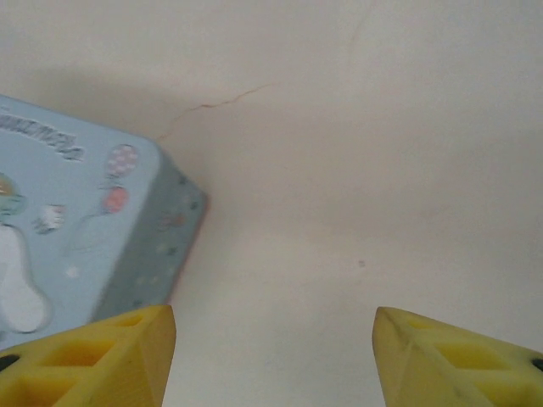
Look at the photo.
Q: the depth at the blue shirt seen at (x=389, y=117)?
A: Not in view.
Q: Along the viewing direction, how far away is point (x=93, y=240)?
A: 15.0cm.
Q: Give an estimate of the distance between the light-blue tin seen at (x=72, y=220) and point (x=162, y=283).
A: 6.3cm.
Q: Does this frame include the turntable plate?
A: No.
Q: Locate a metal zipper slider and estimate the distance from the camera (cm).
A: Not in frame.
